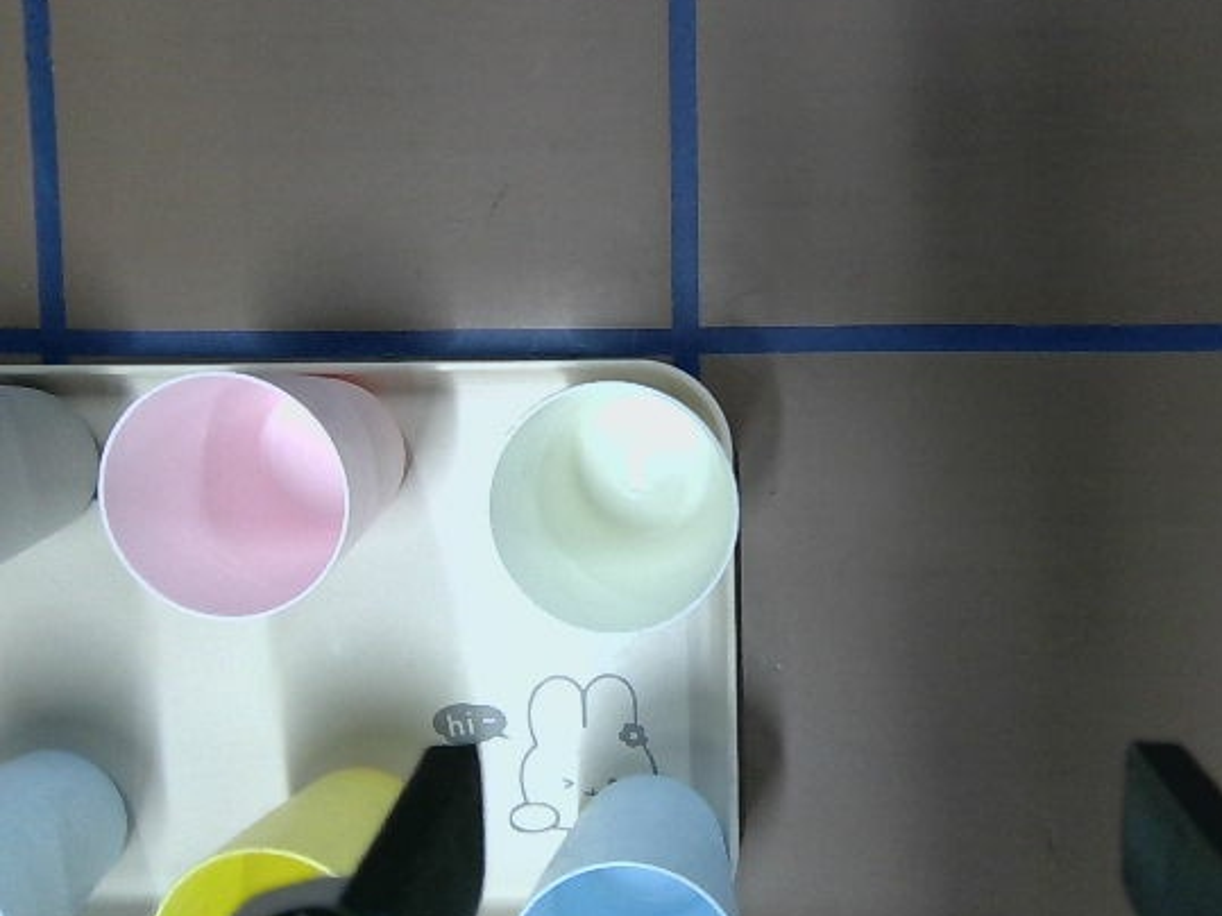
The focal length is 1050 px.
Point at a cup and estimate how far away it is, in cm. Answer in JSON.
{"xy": [243, 484], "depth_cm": 37.0}
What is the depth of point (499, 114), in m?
0.382
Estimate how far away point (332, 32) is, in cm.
38.0
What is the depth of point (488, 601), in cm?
39.9
